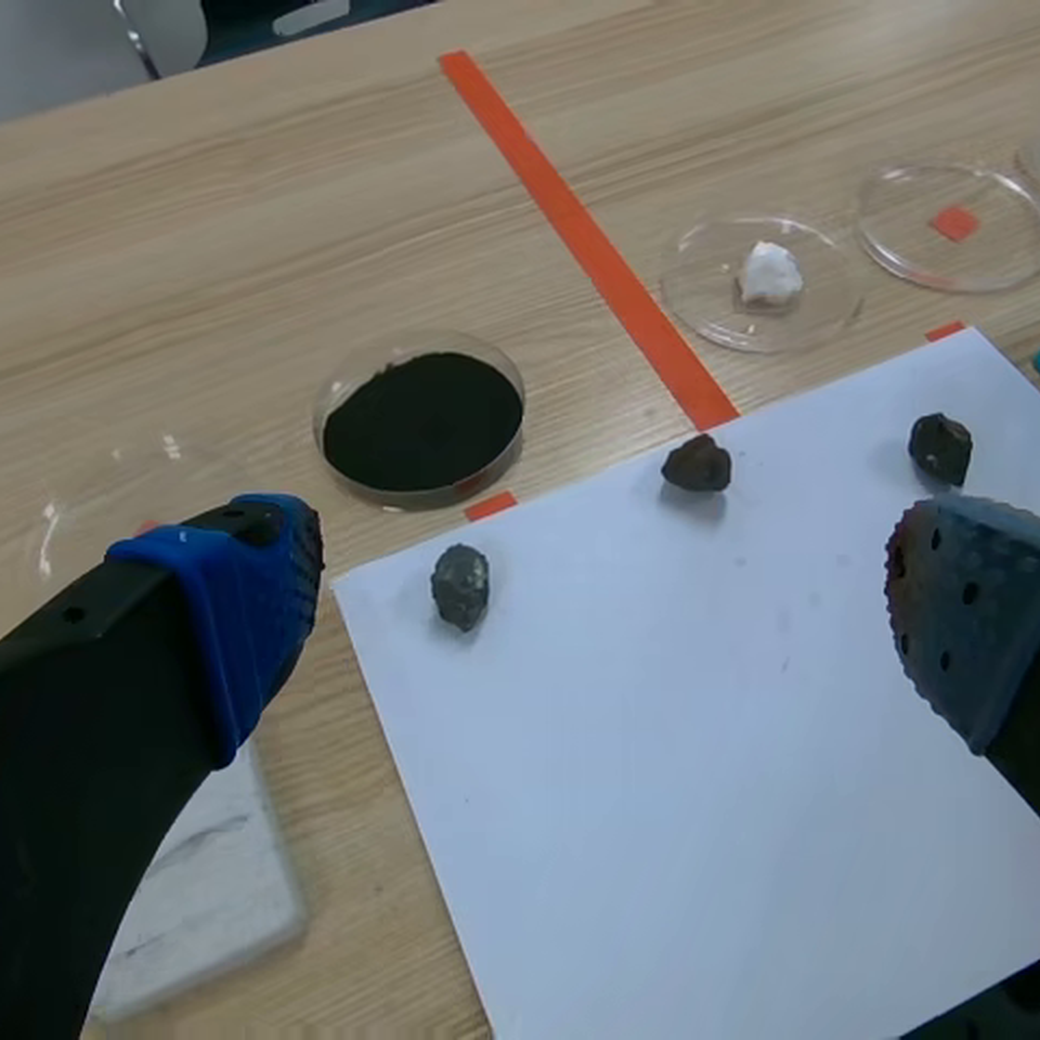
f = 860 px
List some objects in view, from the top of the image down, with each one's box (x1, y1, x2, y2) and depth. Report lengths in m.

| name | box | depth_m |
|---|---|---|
| petri dish | [661, 214, 862, 353] | 0.400 |
| white cotton ball | [739, 240, 804, 308] | 0.382 |
| petri dish | [312, 329, 526, 509] | 0.361 |
| black powder | [323, 353, 522, 492] | 0.359 |
| dark rock | [908, 414, 973, 487] | 0.322 |
| dark rock | [661, 433, 732, 492] | 0.324 |
| petri dish | [17, 433, 266, 607] | 0.349 |
| dark rock | [431, 544, 490, 633] | 0.298 |
| white marble slab | [91, 743, 306, 1020] | 0.249 |

